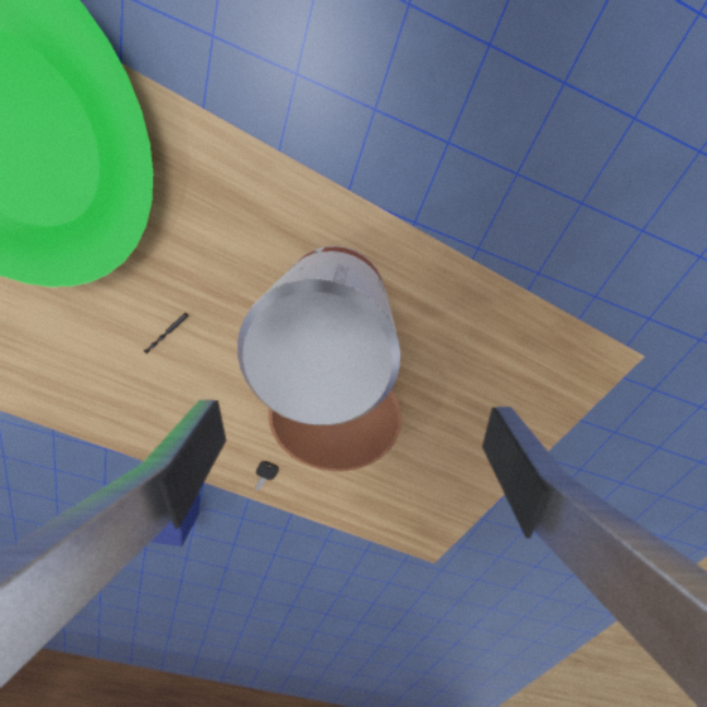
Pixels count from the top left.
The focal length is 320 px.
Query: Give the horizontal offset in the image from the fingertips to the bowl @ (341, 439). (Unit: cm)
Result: 1.3 to the left
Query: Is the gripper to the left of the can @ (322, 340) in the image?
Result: No
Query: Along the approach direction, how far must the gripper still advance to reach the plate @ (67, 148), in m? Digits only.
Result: 0.150
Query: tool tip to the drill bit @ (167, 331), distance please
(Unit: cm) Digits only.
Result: 21.3
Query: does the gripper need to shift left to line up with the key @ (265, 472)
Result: Yes
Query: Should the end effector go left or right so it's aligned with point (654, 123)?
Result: right
